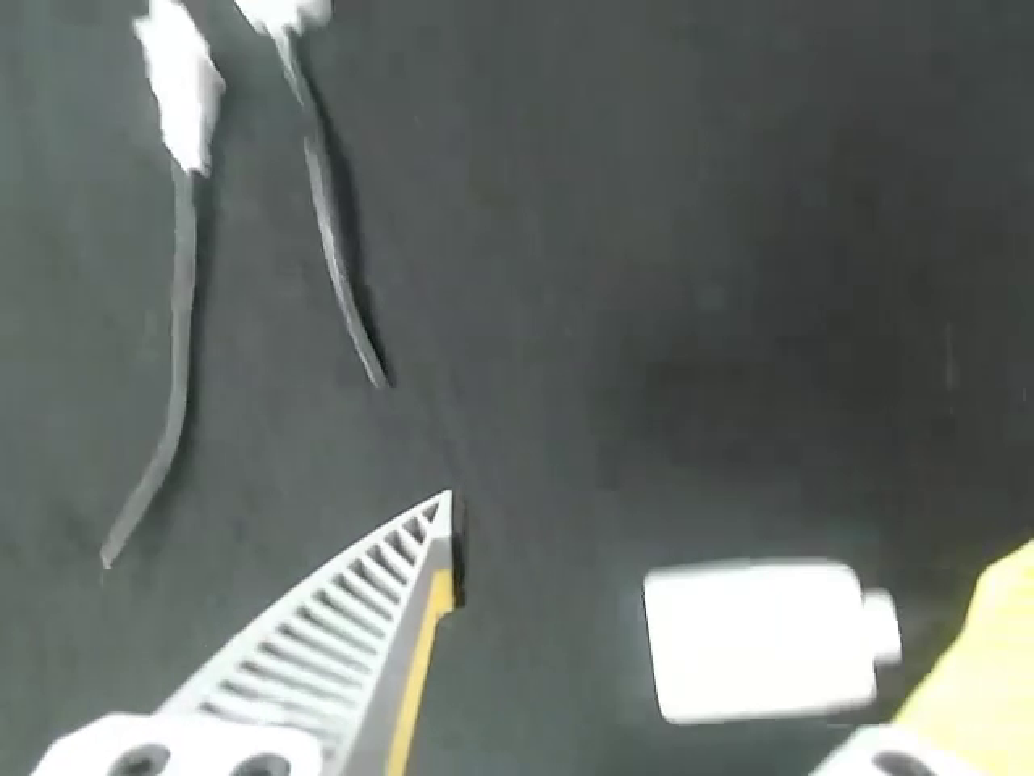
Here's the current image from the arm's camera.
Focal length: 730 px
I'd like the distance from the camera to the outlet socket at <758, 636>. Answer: 18.8 centimetres
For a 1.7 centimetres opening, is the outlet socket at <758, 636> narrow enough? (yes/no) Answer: no
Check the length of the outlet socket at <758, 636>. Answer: 6.2 centimetres
